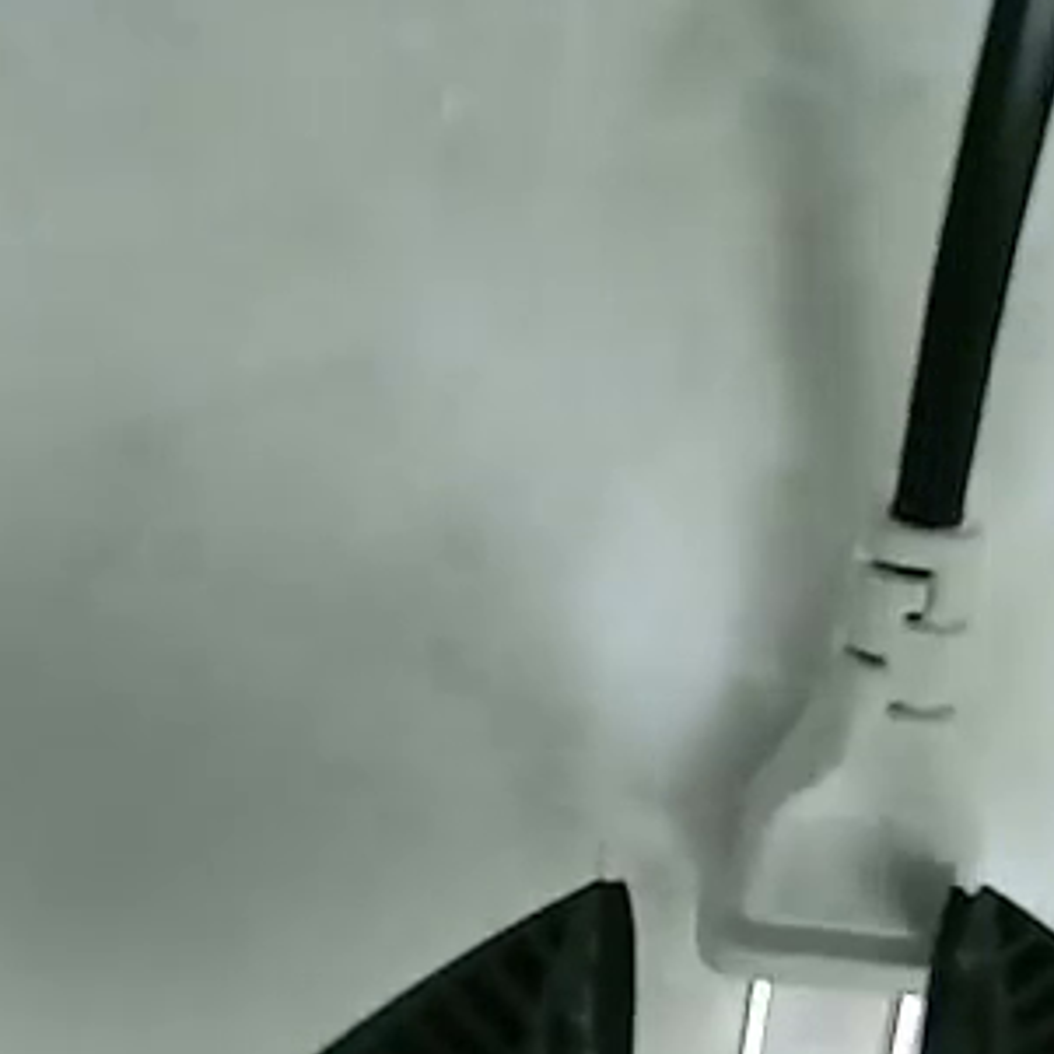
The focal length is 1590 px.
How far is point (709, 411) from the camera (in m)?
0.125
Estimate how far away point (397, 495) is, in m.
0.129
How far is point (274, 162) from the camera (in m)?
0.117
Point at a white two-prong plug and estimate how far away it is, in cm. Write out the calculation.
Position in the image: (856, 835)
Edges: (750, 786), (973, 847)
Size in pixels = sqrt((973 - 750)**2 + (847 - 786)**2) = 231 px
True size ~ 1.9 cm
Distance from the camera = focal length * true size / size in pixels = 1590 * 1.9 / 231 = 13.1 cm
